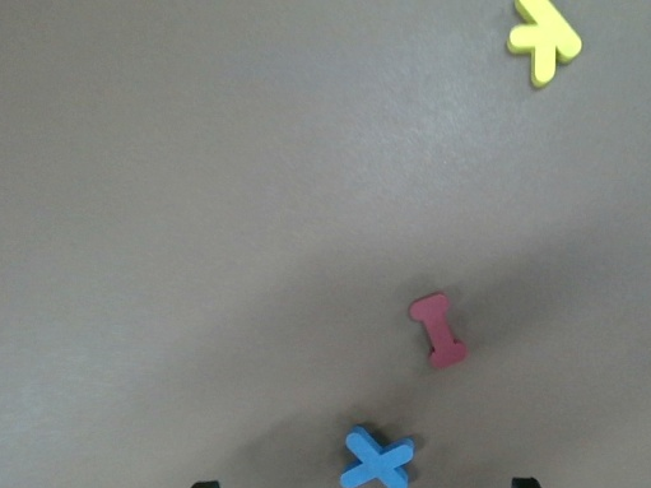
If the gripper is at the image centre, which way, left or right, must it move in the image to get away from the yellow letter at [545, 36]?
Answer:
Left
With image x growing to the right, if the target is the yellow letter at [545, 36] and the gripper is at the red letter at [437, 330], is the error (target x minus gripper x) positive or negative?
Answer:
Positive
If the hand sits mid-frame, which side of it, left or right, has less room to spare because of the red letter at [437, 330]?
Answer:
Right
